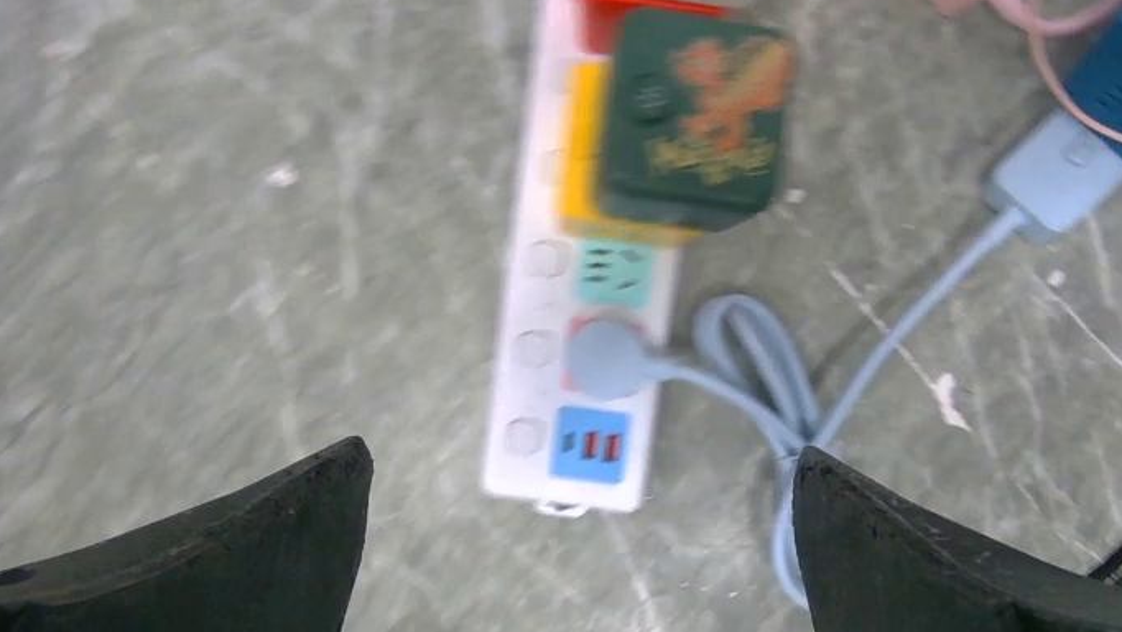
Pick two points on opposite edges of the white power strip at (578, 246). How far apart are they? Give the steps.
Actual size: about 8.0 cm
Edge pixels: (509, 237), (679, 259)
Apparent size = sqrt((679 - 509)^2 + (259 - 237)^2) = 171 px
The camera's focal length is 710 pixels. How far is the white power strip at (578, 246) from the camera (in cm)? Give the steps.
Depth = focal length * actual size / apparent size = 710 * 8.0 / 171 = 33.2 cm
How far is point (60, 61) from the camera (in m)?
0.35
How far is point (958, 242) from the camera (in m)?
0.36
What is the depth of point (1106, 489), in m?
0.37
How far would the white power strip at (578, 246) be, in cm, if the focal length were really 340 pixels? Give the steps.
Depth = focal length * actual size / apparent size = 340 * 8.0 / 171 = 15.9 cm
